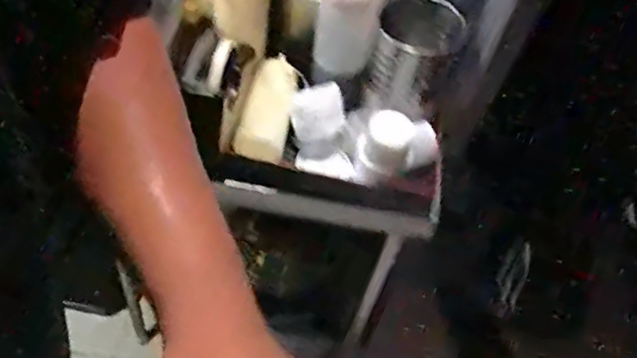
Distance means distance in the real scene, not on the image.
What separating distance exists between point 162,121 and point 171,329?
0.433 feet

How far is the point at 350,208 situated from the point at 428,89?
0.195m

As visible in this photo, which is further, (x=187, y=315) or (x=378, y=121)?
(x=378, y=121)

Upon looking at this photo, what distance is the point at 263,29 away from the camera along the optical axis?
902 millimetres

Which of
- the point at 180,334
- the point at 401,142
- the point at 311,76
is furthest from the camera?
the point at 311,76

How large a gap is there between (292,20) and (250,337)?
0.629 metres

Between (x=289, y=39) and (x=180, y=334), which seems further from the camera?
(x=289, y=39)

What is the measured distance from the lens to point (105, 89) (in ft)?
1.279

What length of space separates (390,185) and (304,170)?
0.119m

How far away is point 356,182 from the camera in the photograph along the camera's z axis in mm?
833

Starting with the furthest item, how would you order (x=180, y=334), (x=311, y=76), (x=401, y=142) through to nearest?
(x=311, y=76) → (x=401, y=142) → (x=180, y=334)

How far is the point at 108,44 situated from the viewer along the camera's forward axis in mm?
384

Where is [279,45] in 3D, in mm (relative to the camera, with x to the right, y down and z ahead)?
(-58, -198, 927)

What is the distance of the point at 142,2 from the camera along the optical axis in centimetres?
38.7

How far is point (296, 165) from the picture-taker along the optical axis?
0.849 meters

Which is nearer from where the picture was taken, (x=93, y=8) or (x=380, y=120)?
(x=93, y=8)

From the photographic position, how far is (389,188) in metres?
0.820

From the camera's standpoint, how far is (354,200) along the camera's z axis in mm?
859

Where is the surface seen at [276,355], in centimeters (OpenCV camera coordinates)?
(-2.5, 10.2, 36.2)

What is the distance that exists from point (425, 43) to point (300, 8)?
0.212m

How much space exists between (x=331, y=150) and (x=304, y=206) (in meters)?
0.093

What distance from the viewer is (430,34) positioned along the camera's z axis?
30.49 inches

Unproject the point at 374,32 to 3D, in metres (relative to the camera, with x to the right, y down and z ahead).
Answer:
(0.071, -0.184, 0.782)
